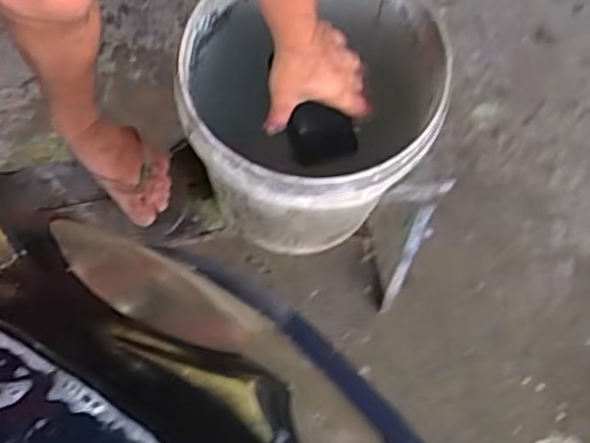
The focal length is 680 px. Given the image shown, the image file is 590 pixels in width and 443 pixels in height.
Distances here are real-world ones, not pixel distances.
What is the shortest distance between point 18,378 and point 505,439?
1.354 meters

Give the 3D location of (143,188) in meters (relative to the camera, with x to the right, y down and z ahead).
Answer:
(-0.228, -0.050, 1.013)

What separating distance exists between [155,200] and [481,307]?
823 millimetres

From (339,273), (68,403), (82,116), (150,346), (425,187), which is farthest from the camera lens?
(339,273)

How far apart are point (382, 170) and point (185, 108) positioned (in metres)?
0.229

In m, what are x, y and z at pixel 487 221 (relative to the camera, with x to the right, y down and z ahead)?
(0.432, 0.002, 1.576)

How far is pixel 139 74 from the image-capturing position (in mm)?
1690

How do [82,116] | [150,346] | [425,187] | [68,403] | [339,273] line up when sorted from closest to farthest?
[68,403]
[150,346]
[82,116]
[425,187]
[339,273]

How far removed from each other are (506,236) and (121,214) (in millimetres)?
901

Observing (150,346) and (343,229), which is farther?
(343,229)

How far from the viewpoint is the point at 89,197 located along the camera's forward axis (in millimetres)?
1055

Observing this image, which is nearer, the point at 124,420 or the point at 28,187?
the point at 124,420

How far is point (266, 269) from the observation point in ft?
5.038

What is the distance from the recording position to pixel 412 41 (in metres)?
0.865

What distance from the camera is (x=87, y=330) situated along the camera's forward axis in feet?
1.222

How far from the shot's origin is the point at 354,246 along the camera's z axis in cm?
154.5

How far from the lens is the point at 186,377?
1.234 feet

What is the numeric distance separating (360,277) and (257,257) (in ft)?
0.771

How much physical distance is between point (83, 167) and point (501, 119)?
1075mm

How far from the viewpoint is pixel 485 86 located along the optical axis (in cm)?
176.8

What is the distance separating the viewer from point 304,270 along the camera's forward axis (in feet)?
5.004

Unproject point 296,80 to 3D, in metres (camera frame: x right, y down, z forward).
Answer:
(0.001, -0.144, 0.704)

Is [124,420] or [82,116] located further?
[82,116]
